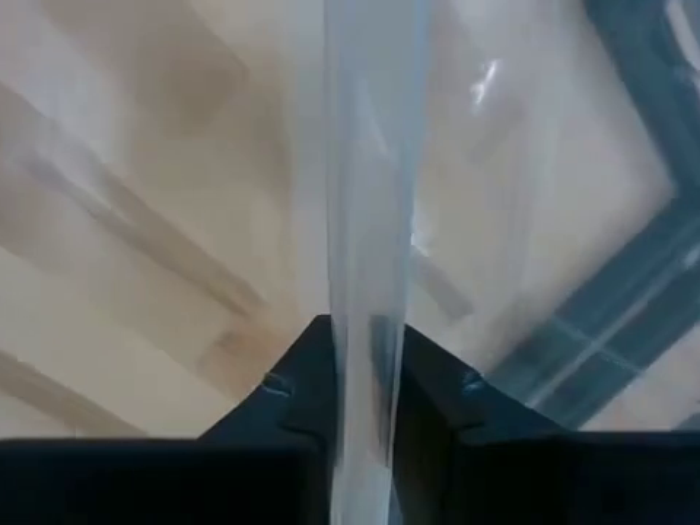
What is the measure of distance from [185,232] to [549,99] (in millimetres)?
195

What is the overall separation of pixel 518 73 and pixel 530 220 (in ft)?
0.266

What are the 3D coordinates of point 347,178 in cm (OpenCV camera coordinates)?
(-0.2, -4.1, 23.4)

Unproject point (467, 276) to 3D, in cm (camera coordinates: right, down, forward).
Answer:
(6.7, 0.8, 28.0)

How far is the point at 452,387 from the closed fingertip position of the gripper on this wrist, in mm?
39

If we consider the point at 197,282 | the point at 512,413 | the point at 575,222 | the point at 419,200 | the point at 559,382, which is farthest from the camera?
the point at 559,382

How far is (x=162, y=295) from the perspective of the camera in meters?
0.228

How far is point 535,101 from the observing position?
0.250 m

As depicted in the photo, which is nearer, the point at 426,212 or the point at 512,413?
the point at 512,413

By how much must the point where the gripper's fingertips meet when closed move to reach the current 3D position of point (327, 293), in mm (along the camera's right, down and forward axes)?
(-15, -2, 146)

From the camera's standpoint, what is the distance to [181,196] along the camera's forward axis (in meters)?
0.213

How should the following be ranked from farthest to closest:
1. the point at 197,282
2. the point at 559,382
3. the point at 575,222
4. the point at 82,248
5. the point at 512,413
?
the point at 559,382
the point at 575,222
the point at 197,282
the point at 82,248
the point at 512,413

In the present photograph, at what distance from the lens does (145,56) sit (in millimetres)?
188

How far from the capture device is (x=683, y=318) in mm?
347

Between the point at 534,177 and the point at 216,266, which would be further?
the point at 534,177

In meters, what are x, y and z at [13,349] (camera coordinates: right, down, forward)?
(-0.160, 0.041, 0.214)

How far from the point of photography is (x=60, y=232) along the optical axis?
20.2cm

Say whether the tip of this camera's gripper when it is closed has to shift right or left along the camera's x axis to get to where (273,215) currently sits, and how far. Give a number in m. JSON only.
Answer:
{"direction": "left", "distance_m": 0.040}

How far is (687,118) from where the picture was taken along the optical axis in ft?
0.929

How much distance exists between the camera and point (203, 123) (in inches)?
8.06

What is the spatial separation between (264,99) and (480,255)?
0.483ft

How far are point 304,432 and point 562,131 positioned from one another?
0.251 m

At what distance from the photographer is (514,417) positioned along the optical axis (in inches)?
2.51

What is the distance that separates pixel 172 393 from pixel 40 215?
11.2 cm

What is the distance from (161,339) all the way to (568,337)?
0.253 metres

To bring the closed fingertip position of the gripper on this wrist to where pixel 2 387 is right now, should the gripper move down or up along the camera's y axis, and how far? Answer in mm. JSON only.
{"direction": "down", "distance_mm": 43}
